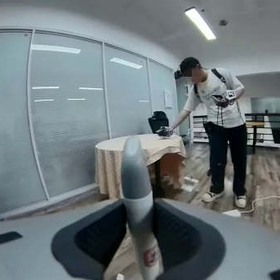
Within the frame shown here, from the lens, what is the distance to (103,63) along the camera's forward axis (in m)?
1.788

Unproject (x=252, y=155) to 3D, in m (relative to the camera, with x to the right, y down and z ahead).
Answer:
(2.669, 0.378, 2.301)

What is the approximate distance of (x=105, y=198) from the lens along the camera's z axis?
59.89 inches

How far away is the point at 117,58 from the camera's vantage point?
6.439 ft

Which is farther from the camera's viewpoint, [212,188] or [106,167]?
[212,188]

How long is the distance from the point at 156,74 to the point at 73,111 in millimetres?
2121

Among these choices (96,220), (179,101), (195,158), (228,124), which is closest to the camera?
(96,220)

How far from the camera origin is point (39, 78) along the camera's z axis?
3.927ft

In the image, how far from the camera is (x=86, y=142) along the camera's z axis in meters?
1.716

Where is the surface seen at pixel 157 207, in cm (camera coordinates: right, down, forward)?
(1.4, 5.6, 9.4)

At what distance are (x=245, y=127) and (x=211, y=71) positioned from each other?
2.131ft

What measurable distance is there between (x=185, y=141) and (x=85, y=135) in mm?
3355

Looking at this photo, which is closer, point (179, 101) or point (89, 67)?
point (89, 67)

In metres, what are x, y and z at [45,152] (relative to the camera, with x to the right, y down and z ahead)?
(-1.191, 0.167, 1.331)

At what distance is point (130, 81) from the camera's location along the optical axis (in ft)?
7.275

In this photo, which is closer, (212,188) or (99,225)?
(99,225)

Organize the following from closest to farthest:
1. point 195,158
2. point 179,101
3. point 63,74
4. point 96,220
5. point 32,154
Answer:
point 96,220 < point 32,154 < point 63,74 < point 195,158 < point 179,101

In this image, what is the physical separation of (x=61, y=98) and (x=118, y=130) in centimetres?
102.8

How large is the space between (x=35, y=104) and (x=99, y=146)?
39.11 inches

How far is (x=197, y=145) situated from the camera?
3862 mm

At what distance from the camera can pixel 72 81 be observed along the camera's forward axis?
149.4 cm

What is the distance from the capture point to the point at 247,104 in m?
3.427

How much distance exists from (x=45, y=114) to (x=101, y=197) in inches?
51.17
